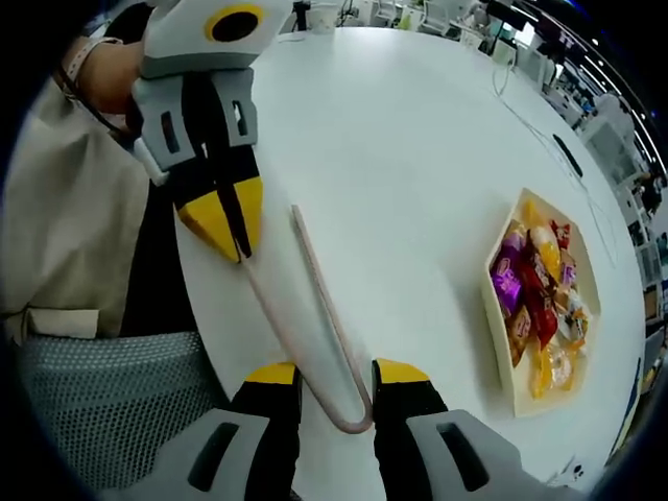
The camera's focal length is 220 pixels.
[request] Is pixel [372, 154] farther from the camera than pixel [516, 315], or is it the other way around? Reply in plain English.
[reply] Pixel [372, 154] sits farther back.
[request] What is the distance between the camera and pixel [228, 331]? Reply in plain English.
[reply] About 13.1 cm from the camera.
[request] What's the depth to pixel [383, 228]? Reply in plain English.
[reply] Roughly 15.8 cm from the viewpoint.
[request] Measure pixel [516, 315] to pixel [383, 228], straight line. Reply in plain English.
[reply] I'd say 12.5 cm.
